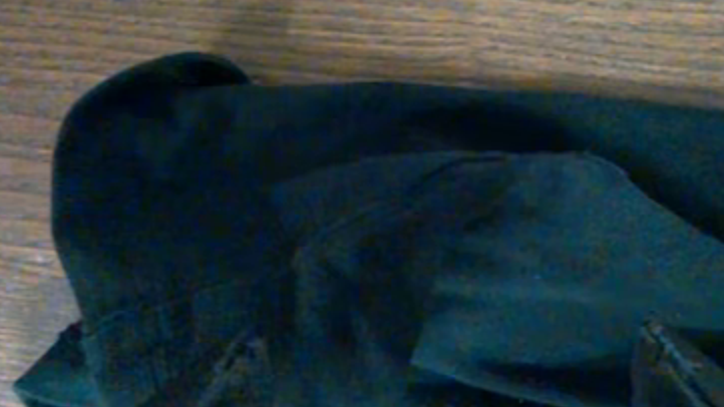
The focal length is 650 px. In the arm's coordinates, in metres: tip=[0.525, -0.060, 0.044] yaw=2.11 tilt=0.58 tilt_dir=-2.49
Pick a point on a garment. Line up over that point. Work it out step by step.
Garment: at (436, 235)
Where the gripper would land: (466, 310)
Gap right in the image ≈ -0.007 m
Gap up in the image ≈ 0.016 m
Image right, in the arm's axes = (cos(yaw), sin(yaw)) = (cos(2.11), sin(2.11)) = (-0.513, 0.858)
Image up, in the arm's axes = (-sin(yaw), cos(yaw)) = (-0.858, -0.513)
Move = gap right * image right + gap up * image up = -0.007 * (-0.513, 0.858) + 0.016 * (-0.858, -0.513) = (-0.010, -0.014) m
Target = tip + move = (0.525, -0.060) + (-0.010, -0.014) = (0.515, -0.074) m
Length of the move = sqrt((-0.010)^2 + (-0.014)^2) = 0.017 m
Lined up already (within 0.02 m)? 0.017 < 0.02, so yes
